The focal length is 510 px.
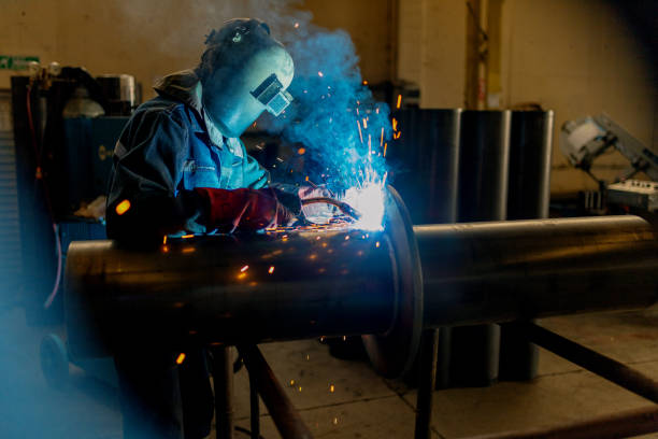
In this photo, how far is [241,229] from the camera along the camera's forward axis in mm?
1459

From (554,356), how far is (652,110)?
5.66 meters

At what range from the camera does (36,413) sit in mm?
2834

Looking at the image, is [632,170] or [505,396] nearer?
[505,396]

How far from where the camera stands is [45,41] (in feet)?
16.7

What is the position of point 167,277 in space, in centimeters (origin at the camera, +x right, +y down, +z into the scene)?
(-37, 13, 117)

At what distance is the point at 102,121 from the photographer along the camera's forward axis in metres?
4.05

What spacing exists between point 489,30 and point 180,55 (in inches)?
152

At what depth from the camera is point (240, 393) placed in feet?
10.1

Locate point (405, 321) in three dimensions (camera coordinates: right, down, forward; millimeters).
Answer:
(173, 228, 1154)

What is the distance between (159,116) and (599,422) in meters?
1.47

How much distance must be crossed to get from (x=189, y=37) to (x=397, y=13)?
93.7 inches

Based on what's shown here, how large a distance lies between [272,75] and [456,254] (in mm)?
999

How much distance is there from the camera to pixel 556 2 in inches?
268

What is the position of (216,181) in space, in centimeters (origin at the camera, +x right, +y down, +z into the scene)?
(-42, -14, 194)

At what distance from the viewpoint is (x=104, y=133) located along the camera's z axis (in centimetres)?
407

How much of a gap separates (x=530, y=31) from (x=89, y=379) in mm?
6435

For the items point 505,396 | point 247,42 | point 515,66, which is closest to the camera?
point 247,42

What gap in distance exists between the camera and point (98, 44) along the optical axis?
5.23 m

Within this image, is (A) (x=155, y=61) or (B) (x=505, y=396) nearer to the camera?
(B) (x=505, y=396)

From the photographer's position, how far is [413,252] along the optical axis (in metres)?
1.13

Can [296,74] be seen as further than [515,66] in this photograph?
No

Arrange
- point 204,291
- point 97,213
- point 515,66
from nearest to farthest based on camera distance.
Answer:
point 204,291 → point 97,213 → point 515,66
